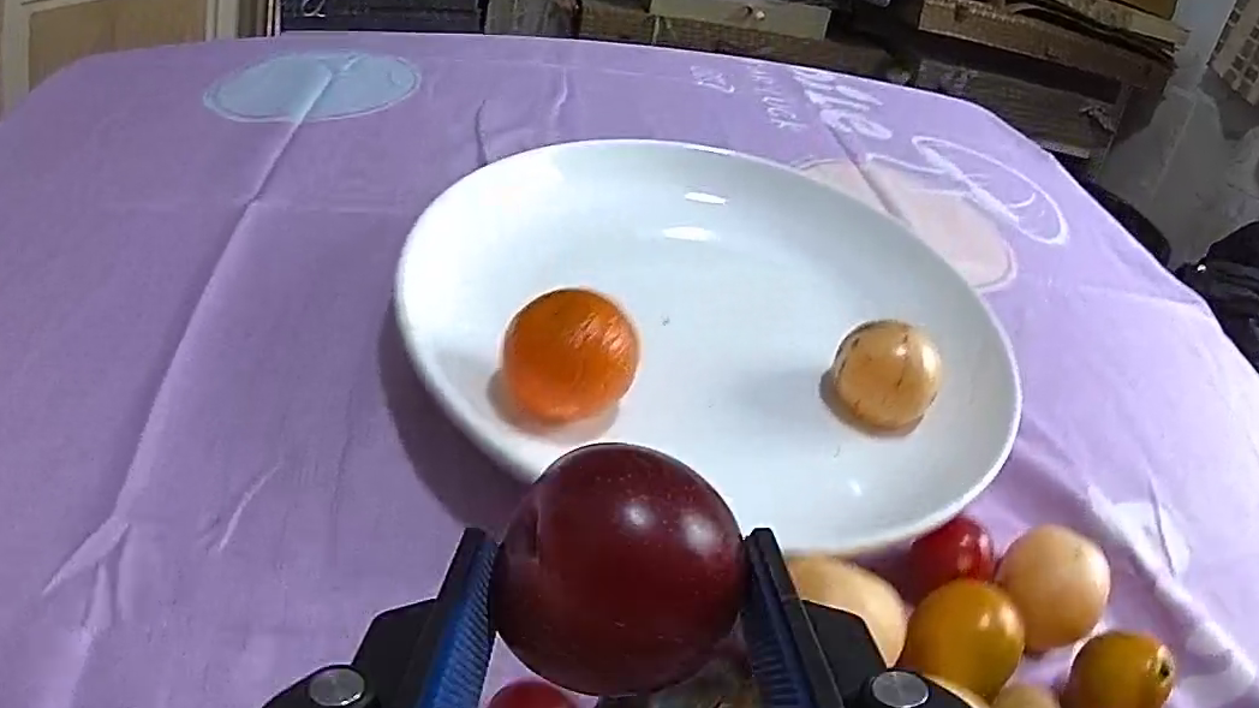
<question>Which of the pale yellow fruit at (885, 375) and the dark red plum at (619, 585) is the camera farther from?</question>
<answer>pale yellow fruit</answer>
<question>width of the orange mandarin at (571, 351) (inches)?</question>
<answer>1.8</answer>
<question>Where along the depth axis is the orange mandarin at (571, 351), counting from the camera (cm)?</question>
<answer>23.9</answer>
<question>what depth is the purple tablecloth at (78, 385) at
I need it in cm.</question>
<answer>24.3</answer>
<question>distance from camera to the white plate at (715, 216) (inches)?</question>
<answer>15.0</answer>
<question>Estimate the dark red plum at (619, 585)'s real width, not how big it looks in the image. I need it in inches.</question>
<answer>1.4</answer>
